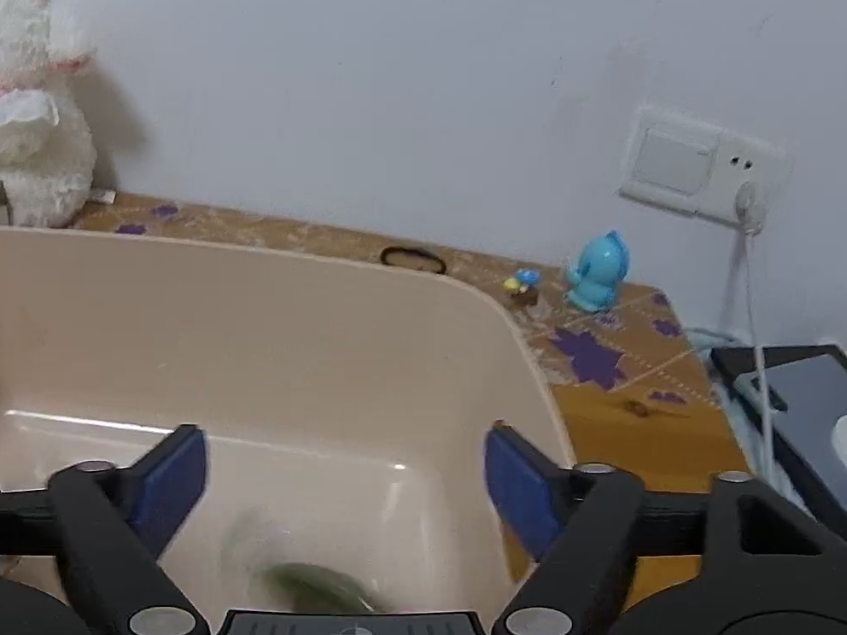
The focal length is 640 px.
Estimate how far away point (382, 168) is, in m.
0.598
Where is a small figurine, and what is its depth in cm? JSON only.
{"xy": [523, 285], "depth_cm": 53.8}
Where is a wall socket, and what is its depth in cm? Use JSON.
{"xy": [697, 161], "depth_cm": 54.7}
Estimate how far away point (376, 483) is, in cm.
33.4
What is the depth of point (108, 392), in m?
0.337
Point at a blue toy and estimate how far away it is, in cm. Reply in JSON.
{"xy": [596, 272], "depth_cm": 52.8}
